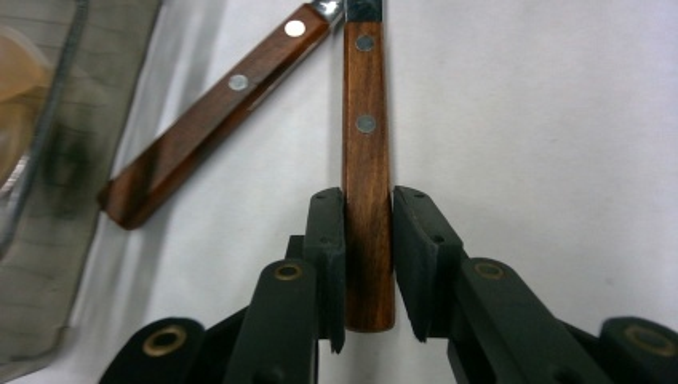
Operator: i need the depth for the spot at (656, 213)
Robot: 4.2 in
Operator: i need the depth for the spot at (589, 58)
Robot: 4.6 in
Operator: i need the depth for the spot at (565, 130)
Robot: 4.5 in
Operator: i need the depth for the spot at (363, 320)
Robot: 3.5 in
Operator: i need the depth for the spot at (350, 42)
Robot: 4.1 in
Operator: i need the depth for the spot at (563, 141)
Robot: 4.5 in
